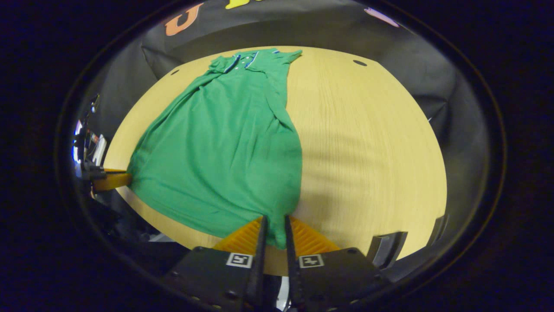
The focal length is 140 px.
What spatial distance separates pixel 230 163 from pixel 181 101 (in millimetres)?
232

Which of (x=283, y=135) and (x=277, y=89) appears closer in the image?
(x=283, y=135)

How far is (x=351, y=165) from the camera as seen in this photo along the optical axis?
0.160m

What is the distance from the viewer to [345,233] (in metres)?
0.128

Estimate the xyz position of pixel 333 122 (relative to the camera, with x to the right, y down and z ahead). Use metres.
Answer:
(0.084, -0.062, 0.190)

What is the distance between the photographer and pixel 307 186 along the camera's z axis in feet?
0.512

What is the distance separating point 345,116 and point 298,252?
0.704 ft

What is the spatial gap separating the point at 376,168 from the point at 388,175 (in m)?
0.025

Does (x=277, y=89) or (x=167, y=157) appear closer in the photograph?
(x=167, y=157)

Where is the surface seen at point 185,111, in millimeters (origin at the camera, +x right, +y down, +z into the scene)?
(-190, -111, 221)

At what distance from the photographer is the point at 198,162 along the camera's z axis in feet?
0.574

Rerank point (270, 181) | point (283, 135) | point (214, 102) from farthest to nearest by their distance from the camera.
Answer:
point (214, 102) → point (283, 135) → point (270, 181)

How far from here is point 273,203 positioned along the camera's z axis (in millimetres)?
149

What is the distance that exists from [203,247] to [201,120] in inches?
8.69

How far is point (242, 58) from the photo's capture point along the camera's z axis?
328 mm

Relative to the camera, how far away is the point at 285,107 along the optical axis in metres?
0.208

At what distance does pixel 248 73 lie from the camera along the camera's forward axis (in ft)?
0.886

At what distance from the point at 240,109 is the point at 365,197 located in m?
0.237

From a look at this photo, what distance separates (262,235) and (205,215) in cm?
9.5

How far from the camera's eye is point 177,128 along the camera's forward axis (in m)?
0.204

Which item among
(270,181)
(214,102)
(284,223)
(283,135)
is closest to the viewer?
(284,223)

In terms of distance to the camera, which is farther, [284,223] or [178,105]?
[178,105]

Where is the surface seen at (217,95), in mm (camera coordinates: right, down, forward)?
(-124, -148, 236)
